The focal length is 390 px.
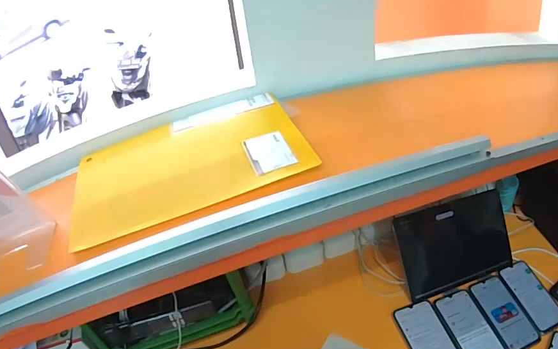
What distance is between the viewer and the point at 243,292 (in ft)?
2.059

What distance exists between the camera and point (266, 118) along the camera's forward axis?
0.612 m

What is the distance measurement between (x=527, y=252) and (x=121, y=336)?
2.695ft

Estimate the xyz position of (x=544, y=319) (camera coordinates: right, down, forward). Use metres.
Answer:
(0.501, 0.253, 0.576)

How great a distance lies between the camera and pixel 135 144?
0.603 meters

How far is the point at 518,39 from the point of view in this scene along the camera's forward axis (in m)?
0.808

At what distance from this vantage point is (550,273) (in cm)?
65.6

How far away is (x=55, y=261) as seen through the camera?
45.9cm

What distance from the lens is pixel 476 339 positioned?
57.6 centimetres

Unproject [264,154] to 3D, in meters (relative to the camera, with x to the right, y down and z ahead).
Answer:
(-0.020, -0.028, 0.539)

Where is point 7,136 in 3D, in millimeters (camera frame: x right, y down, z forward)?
(-1585, -299, 1894)

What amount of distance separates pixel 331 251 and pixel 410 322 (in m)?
0.221

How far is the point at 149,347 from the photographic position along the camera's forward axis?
0.613 meters

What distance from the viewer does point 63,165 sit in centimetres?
59.4
